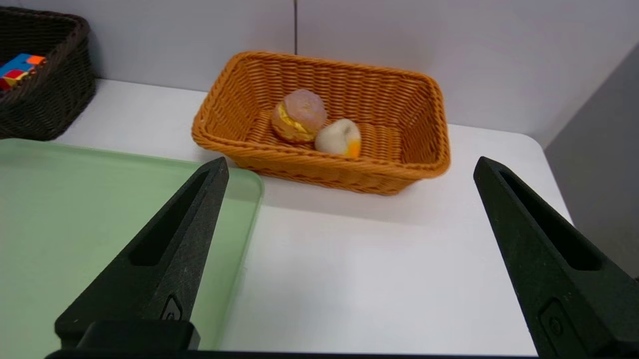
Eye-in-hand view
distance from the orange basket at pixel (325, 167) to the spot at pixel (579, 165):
53.5 cm
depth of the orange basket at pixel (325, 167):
34.8 cm
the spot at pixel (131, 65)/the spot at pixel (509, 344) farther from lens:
the spot at pixel (131, 65)
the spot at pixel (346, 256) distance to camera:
37.1 cm
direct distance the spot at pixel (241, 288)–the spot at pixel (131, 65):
41.9 cm
